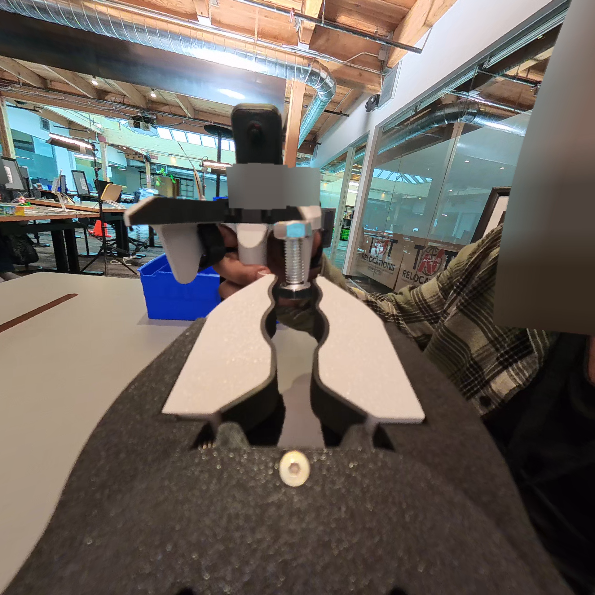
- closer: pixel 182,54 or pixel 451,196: pixel 451,196
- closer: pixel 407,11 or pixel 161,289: pixel 161,289
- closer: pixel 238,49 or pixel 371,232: pixel 238,49
